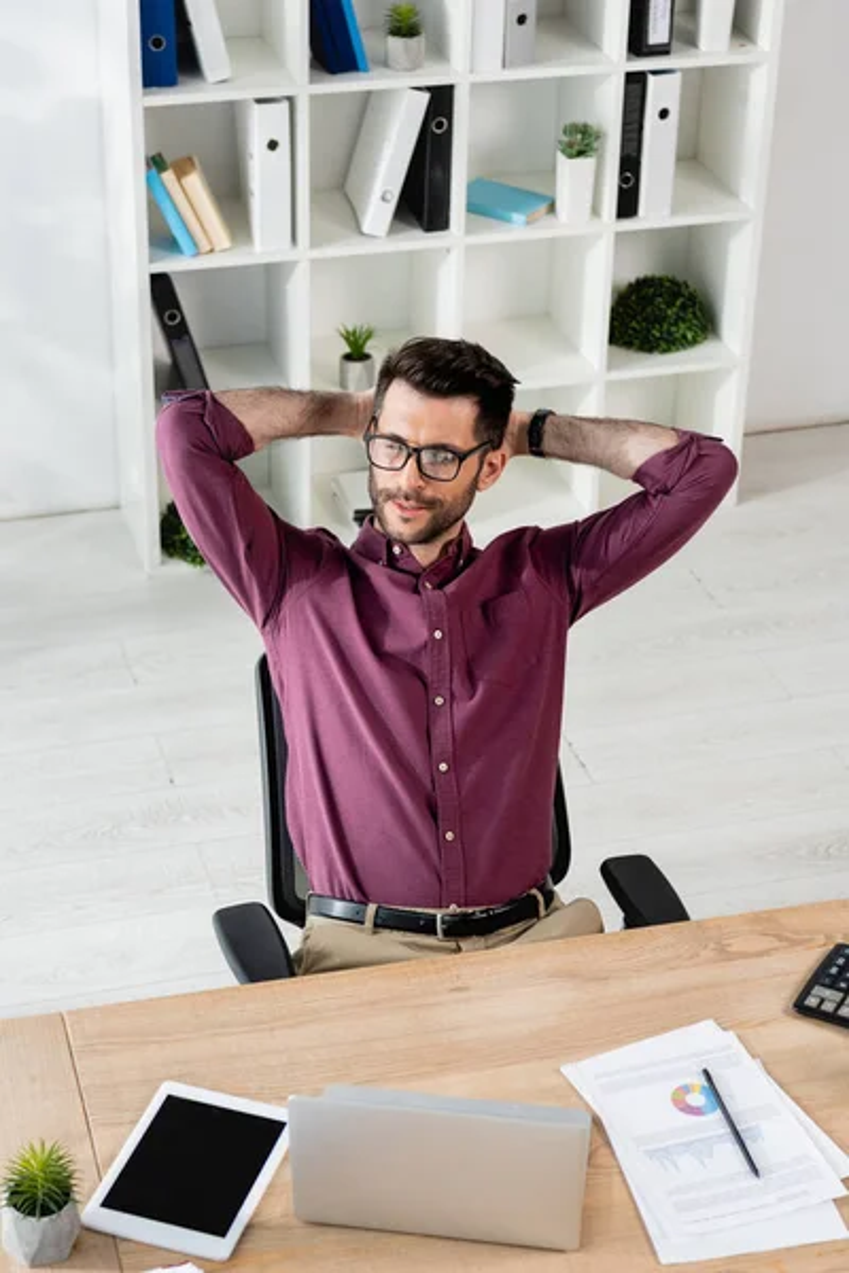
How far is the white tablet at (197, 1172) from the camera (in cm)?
203.1
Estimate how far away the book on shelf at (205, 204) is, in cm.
438.7
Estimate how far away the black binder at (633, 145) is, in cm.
462.5
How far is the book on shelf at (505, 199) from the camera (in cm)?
470.3
